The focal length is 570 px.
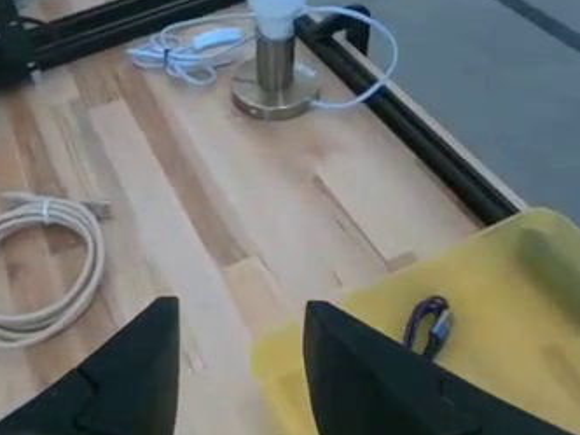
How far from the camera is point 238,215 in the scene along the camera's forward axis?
0.52 metres

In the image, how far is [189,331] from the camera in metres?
0.44

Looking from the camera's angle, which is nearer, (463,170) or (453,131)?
(463,170)

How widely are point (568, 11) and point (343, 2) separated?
2.771 feet

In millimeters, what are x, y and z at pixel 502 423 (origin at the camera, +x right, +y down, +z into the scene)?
(23, 23, 66)

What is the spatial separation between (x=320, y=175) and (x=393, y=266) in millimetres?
119

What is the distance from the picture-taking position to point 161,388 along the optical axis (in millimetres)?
77

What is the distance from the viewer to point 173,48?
0.65m

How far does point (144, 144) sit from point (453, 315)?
0.34 meters

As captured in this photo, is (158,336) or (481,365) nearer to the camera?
(158,336)

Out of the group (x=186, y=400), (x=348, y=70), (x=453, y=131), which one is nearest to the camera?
(x=186, y=400)

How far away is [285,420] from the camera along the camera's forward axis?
1.317 ft

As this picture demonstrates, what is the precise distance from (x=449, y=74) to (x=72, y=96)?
1739 mm

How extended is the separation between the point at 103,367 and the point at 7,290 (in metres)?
0.45

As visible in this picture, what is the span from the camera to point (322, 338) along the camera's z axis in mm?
95

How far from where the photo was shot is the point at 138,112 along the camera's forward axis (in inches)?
24.01

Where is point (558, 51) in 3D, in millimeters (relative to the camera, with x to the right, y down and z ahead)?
(937, -592, 2202)

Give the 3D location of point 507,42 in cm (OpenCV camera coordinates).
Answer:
(78.3, -64.3, 224.3)

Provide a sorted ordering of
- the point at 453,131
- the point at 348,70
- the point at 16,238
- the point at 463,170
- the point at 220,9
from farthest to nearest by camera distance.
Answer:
the point at 453,131 → the point at 220,9 → the point at 348,70 → the point at 463,170 → the point at 16,238

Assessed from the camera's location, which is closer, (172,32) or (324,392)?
(324,392)

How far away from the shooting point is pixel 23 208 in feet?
1.62

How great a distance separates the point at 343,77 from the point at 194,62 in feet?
0.55

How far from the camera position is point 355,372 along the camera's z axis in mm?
82
